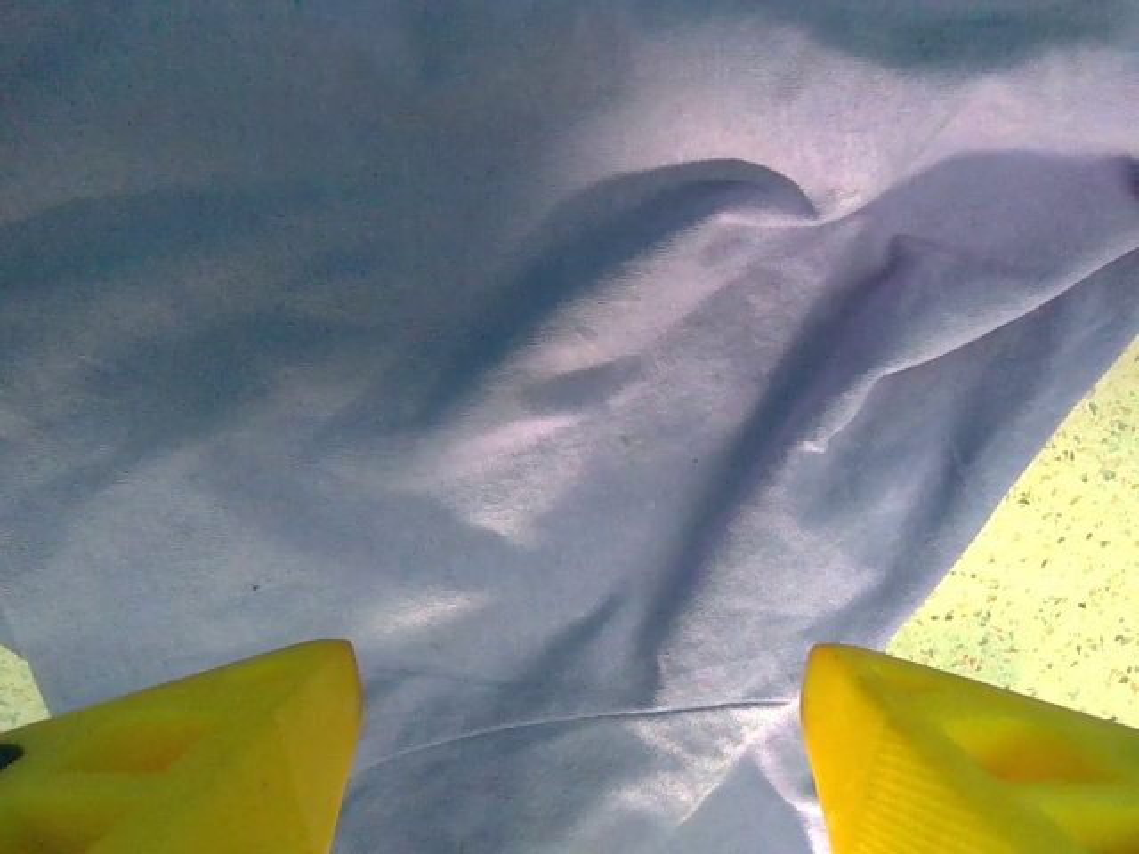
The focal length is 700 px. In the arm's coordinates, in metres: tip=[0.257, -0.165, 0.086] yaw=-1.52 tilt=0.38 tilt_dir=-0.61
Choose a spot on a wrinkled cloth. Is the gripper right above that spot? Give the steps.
Wrinkled cloth: pixel (534, 356)
Spot straight below the gripper: (503, 516)
Offset right in the image ≈ 0.008 m
Offset up in the image ≈ 0.038 m
Image right, in the arm's axes = (cos(yaw), sin(yaw)) = (cos(-1.52), sin(-1.52)) = (0.051, -0.999)
Image up, in the arm's axes = (-sin(yaw), cos(yaw)) = (0.999, 0.051)
Move = offset right * image right + offset up * image up = 0.008 * (0.051, -0.999) + 0.038 * (0.999, 0.051) = (0.038, -0.006) m
Goal = tip + move = (0.257, -0.165) + (0.038, -0.006) = (0.295, -0.171) m
Distance to move = sqrt(0.038^2 + (-0.006)^2) = 0.038 m
Lined up (within 0.02 m)? 0.038 >= 0.02, so no
